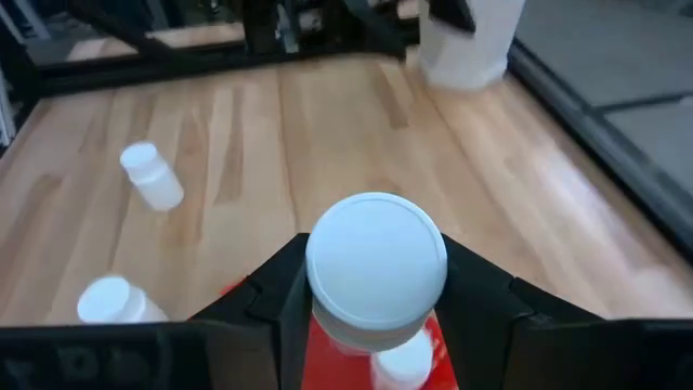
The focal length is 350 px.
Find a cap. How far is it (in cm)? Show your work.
Pixel: (376, 255)
Edge pixels: (306, 262), (446, 262)
Size in the image = 446 - 306 = 140 px
Actual size ≈ 3.5 cm
Depth = focal length * actual size / size in the image = 350 * 3.5 / 140 = 8.8 cm
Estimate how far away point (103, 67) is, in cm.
57.2
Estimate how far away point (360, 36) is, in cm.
30.4
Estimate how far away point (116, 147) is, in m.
0.465
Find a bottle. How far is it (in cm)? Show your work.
Pixel: (149, 172)
Edge pixels: (130, 145), (173, 207)
Size in the image = sqrt((173 - 130)^2 + (207 - 145)^2) = 75 px
Actual size ≈ 7.8 cm
Depth = focal length * actual size / size in the image = 350 * 7.8 / 75 = 36.4 cm
